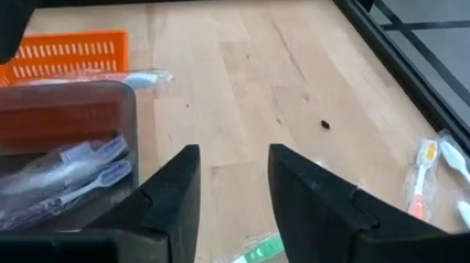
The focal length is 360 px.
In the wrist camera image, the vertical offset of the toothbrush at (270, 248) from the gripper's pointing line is 15.4 cm down.
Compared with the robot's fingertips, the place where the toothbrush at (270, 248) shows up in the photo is lower.
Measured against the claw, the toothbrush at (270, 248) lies right.
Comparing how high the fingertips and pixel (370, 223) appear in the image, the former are higher.
